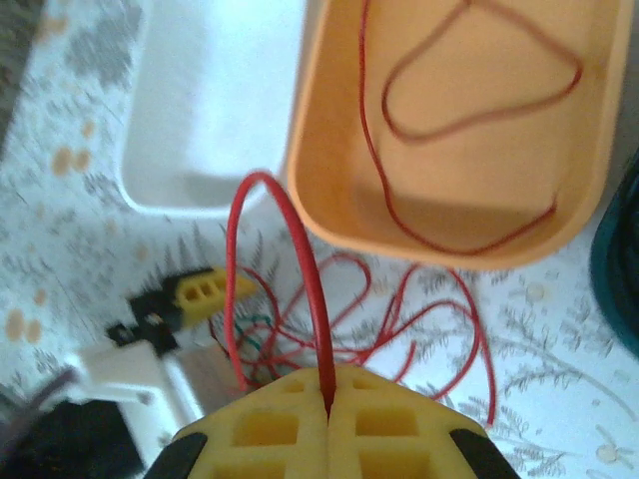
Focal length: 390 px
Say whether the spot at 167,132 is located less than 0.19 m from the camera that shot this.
No.
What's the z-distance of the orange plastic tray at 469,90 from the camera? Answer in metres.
0.260 m.
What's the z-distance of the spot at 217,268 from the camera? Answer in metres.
0.268 m.
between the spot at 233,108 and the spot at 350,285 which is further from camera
The spot at 233,108.
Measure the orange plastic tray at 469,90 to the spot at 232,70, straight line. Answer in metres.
0.216 m.
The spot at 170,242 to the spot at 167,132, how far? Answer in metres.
0.101 m.
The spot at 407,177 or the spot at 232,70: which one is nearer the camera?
The spot at 407,177.
